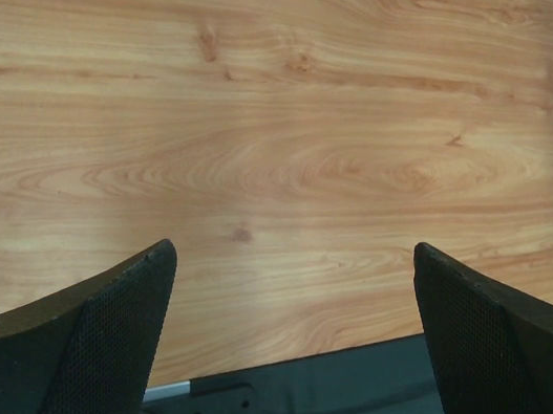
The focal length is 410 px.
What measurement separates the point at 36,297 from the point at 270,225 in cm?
18.8

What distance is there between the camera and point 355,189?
0.400m

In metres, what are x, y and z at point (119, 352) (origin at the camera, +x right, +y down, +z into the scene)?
(-0.039, 0.036, 0.104)

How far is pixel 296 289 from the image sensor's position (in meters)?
0.377

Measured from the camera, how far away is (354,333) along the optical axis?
39.7 cm

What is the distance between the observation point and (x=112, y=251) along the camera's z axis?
327 mm

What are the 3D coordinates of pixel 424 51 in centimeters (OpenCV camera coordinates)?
(16.1, -16.9, 43.3)

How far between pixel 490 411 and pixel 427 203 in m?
0.363

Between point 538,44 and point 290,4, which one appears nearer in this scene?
point 290,4

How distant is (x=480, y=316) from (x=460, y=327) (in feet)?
0.043

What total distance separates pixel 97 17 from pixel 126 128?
91 millimetres

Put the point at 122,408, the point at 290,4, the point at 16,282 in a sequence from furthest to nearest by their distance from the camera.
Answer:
the point at 290,4, the point at 16,282, the point at 122,408

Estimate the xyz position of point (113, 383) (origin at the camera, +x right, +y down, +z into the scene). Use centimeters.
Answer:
(-3.9, 4.2, 10.1)

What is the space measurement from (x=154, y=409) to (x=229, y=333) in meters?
0.079

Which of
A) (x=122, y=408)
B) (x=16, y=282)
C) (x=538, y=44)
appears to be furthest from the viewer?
(x=538, y=44)

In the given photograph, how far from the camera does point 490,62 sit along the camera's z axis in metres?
0.465

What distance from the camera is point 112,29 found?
0.329m

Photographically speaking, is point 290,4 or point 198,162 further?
point 290,4

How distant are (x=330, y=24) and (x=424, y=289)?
33.5 cm

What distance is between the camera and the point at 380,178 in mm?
410

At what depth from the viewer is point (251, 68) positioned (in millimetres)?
367

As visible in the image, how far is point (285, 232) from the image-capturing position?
1.230 ft

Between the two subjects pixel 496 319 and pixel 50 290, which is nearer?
pixel 496 319
